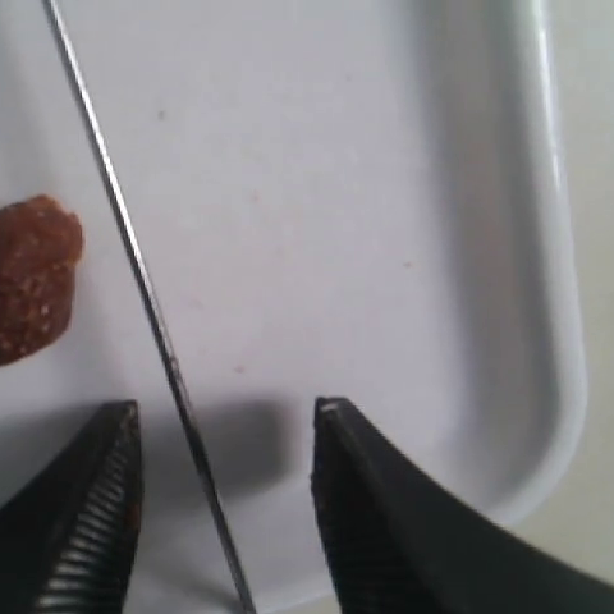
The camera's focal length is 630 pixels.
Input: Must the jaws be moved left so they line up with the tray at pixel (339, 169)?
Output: no
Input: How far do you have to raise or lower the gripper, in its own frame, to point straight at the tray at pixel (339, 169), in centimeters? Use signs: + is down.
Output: -5
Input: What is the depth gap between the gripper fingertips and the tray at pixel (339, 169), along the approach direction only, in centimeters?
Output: 1
